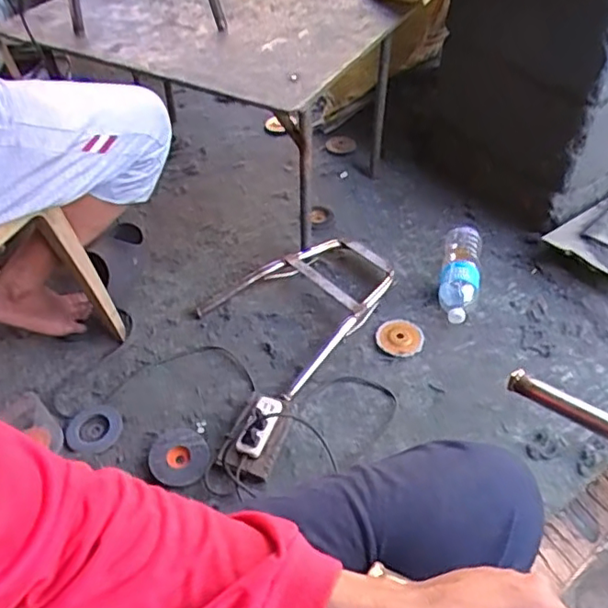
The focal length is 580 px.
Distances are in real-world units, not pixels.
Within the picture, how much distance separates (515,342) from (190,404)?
0.635 meters

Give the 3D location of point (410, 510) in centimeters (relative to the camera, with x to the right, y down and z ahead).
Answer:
(7.4, 14.4, 40.6)

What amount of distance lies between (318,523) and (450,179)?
1.161 m

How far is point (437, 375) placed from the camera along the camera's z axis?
110.7 cm

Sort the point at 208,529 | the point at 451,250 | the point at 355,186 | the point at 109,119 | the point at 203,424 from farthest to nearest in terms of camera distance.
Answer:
the point at 355,186 → the point at 451,250 → the point at 203,424 → the point at 109,119 → the point at 208,529

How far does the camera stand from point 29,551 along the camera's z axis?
303 millimetres

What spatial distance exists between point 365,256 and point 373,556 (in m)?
0.935

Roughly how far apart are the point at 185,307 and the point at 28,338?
31.7cm

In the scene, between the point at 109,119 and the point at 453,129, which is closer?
the point at 109,119

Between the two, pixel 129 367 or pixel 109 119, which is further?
pixel 129 367

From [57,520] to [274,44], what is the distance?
3.296ft

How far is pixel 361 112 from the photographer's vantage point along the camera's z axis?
163.1 centimetres

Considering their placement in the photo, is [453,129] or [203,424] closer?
[203,424]

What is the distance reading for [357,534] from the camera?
0.396 meters

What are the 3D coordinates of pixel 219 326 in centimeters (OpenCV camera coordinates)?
(-17.6, 4.7, 122.1)

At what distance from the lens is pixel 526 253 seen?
1285 millimetres

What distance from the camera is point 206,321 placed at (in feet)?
4.036

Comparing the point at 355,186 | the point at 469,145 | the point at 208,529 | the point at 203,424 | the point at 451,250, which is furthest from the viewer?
the point at 355,186

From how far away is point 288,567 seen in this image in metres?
0.329

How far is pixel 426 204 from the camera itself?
4.707ft

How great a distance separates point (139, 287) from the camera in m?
1.286

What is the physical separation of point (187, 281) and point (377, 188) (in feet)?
1.798

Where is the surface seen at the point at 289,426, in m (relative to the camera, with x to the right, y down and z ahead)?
(-0.025, 0.214, 1.016)
